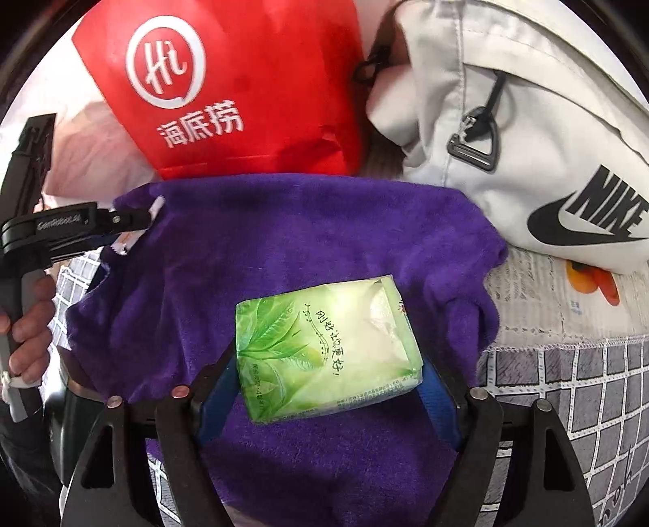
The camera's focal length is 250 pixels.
Prompt: Who's closer to the camera, the spot at pixel x=139, y=125 or the spot at pixel x=529, y=220?
Response: The spot at pixel x=529, y=220.

Prompt: Now determine: the spot at pixel x=185, y=365 or the spot at pixel x=488, y=189, which is farther from the camera?
Response: The spot at pixel x=185, y=365.

Prompt: For this image, determine the depth of the spot at pixel x=340, y=274. (in centimeters)
Response: 16.2 cm.

Prompt: Find the distance between the spot at pixel x=227, y=82 and the camera. (in centimeters)
Response: 11.6 cm.

Prompt: Between the spot at pixel x=185, y=365 and the spot at pixel x=490, y=115, what's the distance? (in centimeters)
Response: 25.3 cm.

Prompt: Judge whether the spot at pixel x=490, y=115 lies more than 4 cm away from the camera.
Response: Yes.

